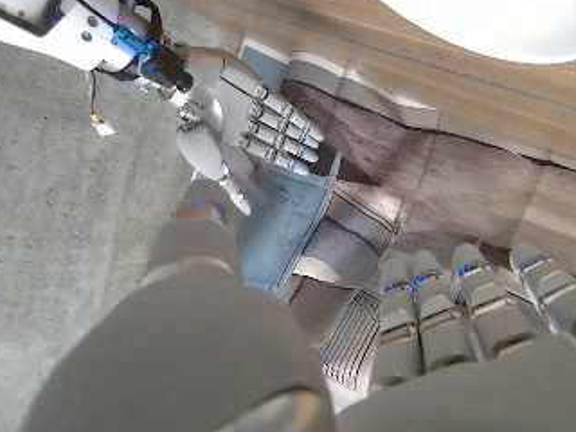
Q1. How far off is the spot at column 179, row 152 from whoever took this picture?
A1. Approx. 116.8 centimeters

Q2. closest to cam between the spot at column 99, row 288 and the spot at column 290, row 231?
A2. The spot at column 290, row 231

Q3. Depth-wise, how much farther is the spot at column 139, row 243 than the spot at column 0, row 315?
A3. Approx. 18.2 centimeters

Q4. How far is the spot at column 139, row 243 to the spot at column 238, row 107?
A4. Approx. 72.1 centimeters

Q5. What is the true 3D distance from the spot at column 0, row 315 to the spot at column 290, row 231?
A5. Approx. 63.4 centimeters

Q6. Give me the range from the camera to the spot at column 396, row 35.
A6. Approx. 50.5 centimeters

